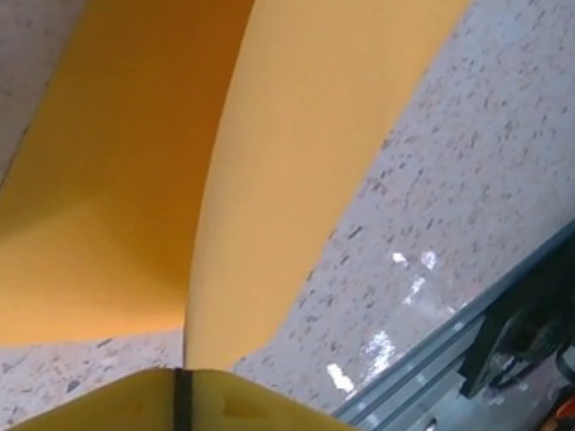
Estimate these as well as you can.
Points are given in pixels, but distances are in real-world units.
Q: Please give distance of the spot at pixel (557, 197) from the spot at pixel (48, 380).
A: 10.9 inches.
Q: closer one? the spot at pixel (13, 128) / the spot at pixel (557, 197)
A: The spot at pixel (13, 128).
Q: What's farther from the viewpoint: the spot at pixel (211, 193) or the spot at pixel (178, 337)?
A: The spot at pixel (178, 337).
Q: Which one is more distant from the lens: the spot at pixel (48, 380) or the spot at pixel (209, 52)?
A: The spot at pixel (48, 380).
Q: Say the depth of the spot at pixel (542, 128).
A: 10.8 inches.
Q: In the actual world, the spot at pixel (211, 193) is how far from the spot at pixel (542, 128)?
A: 7.1 inches.
Q: what's the real distance the spot at pixel (209, 52) to the spot at pixel (13, 128)
A: 1.3 inches.
